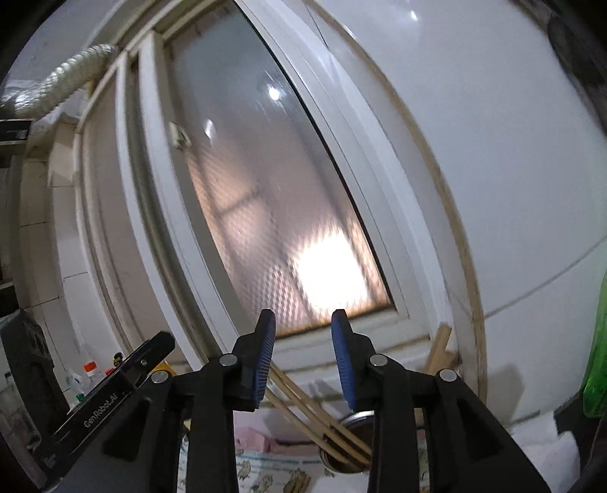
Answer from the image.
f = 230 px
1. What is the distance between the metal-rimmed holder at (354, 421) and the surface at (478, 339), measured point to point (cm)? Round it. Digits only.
16
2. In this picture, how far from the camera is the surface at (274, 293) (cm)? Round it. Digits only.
39
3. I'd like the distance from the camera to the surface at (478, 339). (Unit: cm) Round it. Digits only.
14
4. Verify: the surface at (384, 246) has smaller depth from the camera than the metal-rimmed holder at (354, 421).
no
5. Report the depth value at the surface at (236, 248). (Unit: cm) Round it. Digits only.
40
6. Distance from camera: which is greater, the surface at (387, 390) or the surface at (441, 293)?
surface at (441, 293)
